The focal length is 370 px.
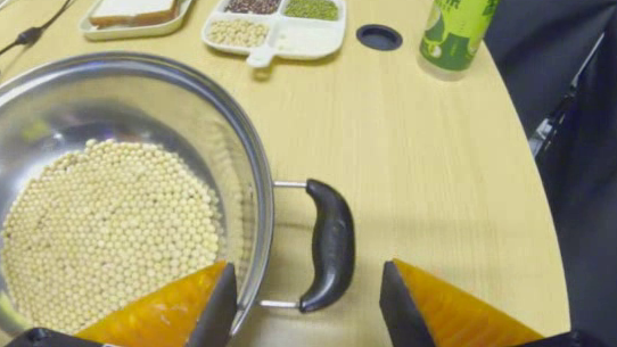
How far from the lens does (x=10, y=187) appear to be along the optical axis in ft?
0.799

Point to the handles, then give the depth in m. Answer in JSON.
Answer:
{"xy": [329, 262], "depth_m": 0.164}

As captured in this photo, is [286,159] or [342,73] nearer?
[286,159]

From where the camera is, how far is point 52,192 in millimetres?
257

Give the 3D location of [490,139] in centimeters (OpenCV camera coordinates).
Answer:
(16.6, -3.1, 30.5)

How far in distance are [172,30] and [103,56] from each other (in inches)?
6.49

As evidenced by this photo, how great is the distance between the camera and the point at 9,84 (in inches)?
8.66

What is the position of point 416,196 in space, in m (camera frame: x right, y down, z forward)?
(0.081, 0.021, 0.270)

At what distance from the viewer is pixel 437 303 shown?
0.114 m

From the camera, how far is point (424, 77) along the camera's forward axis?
0.354 meters

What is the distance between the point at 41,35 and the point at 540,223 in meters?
0.638

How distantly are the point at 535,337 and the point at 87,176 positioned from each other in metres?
0.316

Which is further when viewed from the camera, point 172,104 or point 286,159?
point 286,159

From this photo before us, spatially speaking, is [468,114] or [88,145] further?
[468,114]

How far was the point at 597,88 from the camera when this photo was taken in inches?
23.70

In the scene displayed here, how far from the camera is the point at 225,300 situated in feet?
0.422

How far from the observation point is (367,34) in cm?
39.6

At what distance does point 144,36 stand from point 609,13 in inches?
33.88
